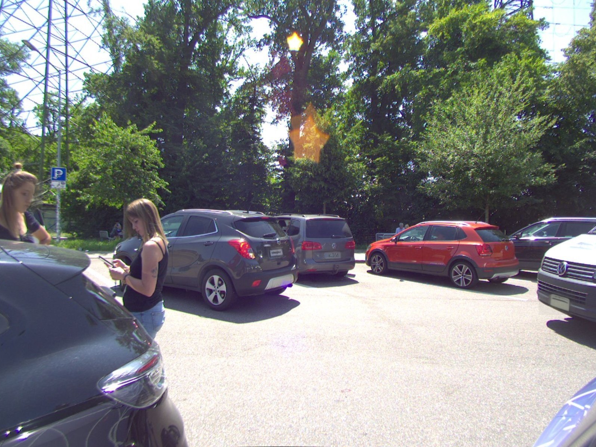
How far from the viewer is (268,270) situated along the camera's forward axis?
20.0ft

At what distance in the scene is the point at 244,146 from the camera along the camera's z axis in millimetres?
26063

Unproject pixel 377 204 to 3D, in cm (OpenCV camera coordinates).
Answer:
(556, -129, 2615)

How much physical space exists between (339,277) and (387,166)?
16909 mm

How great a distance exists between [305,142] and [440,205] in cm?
1065

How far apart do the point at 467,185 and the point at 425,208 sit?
18.1ft

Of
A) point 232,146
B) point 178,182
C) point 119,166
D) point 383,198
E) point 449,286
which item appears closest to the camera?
point 449,286

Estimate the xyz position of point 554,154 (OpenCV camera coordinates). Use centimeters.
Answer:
(1490, -391, 2221)

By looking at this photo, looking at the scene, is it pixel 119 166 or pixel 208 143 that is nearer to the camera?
pixel 119 166

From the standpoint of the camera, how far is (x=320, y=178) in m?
18.4

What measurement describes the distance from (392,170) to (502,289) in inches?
731

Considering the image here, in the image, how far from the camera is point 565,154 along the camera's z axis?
69.3 ft

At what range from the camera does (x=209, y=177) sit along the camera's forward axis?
26945 mm

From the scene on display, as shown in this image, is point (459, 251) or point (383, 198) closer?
point (459, 251)

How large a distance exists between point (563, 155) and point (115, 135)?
75.3ft

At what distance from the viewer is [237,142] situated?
89.9 feet

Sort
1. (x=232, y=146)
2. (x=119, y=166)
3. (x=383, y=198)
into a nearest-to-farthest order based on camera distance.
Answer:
(x=119, y=166) → (x=383, y=198) → (x=232, y=146)

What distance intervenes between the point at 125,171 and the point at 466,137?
1662 centimetres

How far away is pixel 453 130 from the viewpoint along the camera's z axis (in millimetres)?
17903

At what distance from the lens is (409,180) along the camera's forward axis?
25.1m

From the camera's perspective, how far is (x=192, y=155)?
29.4 meters

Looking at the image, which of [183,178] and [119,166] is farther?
[183,178]

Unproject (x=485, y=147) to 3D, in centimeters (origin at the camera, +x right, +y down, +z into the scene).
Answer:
(789, -310, 1590)
